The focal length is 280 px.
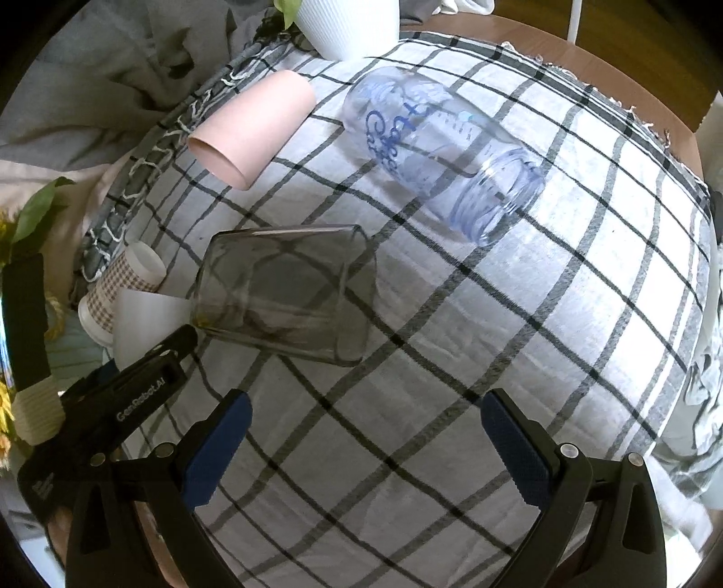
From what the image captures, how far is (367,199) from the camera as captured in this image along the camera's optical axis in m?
0.183

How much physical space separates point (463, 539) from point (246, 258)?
20.8 cm

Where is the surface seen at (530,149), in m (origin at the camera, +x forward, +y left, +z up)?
(0.160, -0.127, 0.124)

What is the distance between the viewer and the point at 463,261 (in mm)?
158

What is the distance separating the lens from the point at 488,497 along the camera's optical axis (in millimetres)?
125

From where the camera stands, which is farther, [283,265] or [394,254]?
[394,254]

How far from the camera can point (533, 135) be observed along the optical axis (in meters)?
0.161

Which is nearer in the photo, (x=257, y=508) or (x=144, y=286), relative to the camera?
(x=257, y=508)

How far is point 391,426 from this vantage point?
14.9cm

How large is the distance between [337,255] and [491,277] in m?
0.094

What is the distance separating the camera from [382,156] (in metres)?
0.139

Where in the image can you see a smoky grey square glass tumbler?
[284,289]

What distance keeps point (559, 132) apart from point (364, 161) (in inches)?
6.79

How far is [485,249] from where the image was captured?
156 millimetres

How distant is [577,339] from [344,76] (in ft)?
1.081

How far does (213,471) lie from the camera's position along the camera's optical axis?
69 millimetres

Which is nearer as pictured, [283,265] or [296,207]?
[283,265]

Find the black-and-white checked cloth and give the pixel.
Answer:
(565,253)

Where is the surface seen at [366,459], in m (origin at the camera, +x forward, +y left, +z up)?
(0.148, -0.001, -0.088)
